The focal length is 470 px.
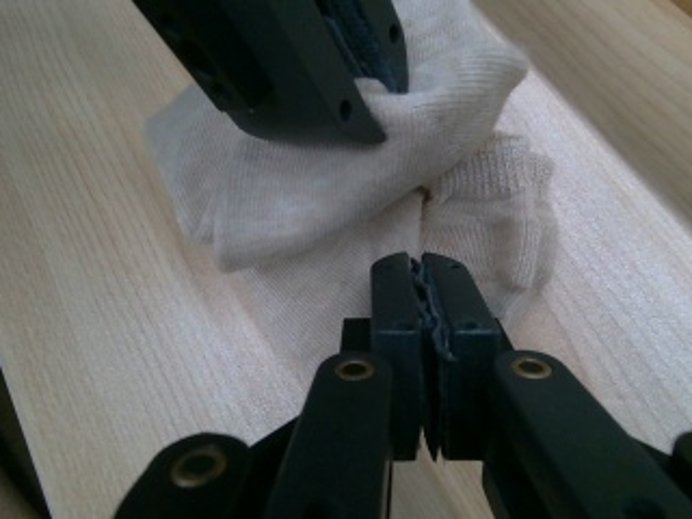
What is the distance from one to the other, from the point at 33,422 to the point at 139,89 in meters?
0.101

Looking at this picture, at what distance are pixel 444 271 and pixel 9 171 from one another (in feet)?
0.471

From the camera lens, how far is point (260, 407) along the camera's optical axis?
116mm

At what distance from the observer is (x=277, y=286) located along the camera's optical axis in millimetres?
112

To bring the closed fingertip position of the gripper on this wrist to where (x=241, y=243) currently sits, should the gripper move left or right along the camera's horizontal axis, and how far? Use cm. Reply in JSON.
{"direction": "left", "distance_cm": 3.5}

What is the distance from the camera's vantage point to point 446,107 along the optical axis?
2.93 inches

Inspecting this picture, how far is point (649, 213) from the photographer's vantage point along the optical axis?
11.2 centimetres

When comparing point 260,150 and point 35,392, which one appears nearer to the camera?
point 260,150

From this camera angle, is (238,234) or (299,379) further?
(299,379)

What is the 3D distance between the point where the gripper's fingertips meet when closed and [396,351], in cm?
5.2

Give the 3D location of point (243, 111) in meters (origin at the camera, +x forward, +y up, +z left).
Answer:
(0.068, 0.021, 0.014)

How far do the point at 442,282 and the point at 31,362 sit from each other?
0.117 m

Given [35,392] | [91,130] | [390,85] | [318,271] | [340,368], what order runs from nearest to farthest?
[340,368], [390,85], [318,271], [35,392], [91,130]

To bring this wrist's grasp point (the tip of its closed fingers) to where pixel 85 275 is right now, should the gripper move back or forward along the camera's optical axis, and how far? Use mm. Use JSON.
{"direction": "forward", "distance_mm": 24}

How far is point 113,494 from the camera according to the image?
117mm

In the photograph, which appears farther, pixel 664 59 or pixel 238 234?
pixel 664 59

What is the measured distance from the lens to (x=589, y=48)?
12.8 cm

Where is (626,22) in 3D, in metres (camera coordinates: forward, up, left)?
(0.129, 0.068, -0.080)

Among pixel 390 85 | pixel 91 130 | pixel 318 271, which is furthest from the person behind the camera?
pixel 91 130

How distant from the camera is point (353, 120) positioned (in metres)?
0.071

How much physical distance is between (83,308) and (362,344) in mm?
96

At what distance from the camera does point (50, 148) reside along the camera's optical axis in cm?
15.2

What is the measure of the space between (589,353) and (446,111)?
0.068 meters

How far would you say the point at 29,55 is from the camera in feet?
0.542

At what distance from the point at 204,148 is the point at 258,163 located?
0.012 meters

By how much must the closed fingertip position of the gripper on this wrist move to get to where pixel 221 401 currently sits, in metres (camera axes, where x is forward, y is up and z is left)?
(0.007, -0.029, 0.047)

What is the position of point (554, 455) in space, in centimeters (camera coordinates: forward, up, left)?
(4.3, -1.9, -2.0)
